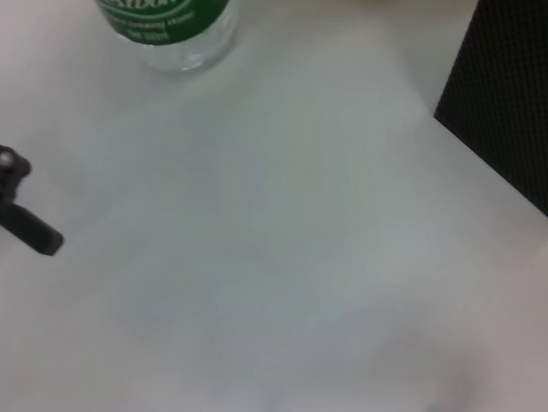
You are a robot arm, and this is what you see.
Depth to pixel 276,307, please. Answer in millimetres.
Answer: 242 mm
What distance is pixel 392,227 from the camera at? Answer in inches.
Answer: 9.7 in
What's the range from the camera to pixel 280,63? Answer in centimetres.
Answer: 27.6 cm
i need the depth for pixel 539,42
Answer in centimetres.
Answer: 17.0 cm
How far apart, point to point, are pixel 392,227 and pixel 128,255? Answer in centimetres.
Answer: 11.5 cm
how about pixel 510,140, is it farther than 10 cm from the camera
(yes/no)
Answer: Yes
